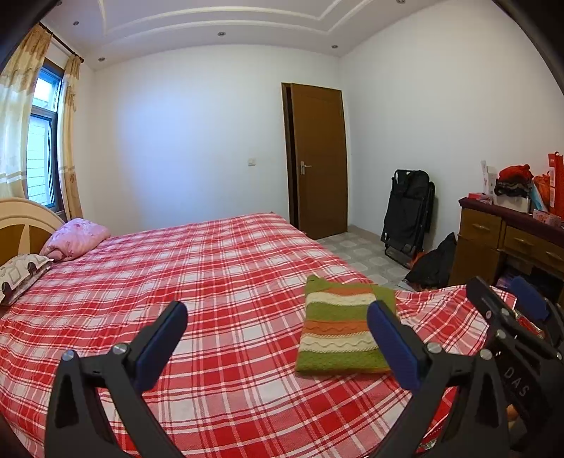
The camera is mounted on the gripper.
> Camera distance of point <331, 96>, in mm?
~2360 millimetres
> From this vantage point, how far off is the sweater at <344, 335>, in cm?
~37 centimetres
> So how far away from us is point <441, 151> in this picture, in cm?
~136 centimetres
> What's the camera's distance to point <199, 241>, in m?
~1.10 metres
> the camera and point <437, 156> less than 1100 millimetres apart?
Nope
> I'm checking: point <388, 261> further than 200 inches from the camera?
Nope
